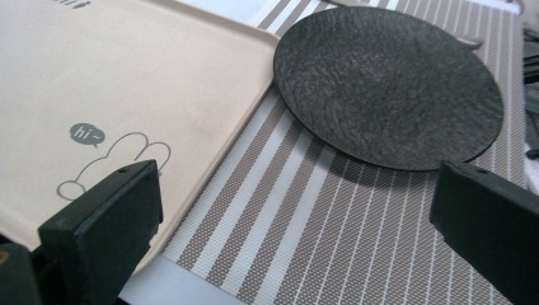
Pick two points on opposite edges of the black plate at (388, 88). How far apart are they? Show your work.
Real span ≈ 20.7 cm
Edges: (276, 51), (500, 126)
Apparent span = √((500 - 276)² + (126 - 51)²) = 236 px
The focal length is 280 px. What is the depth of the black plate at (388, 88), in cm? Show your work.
Distance = focal length · real span / apparent span = 280 · 20.7 / 236 = 24.6 cm
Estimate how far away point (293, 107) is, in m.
0.232
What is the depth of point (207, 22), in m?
0.312
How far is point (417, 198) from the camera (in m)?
0.219
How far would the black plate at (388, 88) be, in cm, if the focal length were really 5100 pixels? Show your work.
Distance = focal length · real span / apparent span = 5100 · 20.7 / 236 = 447.3 cm
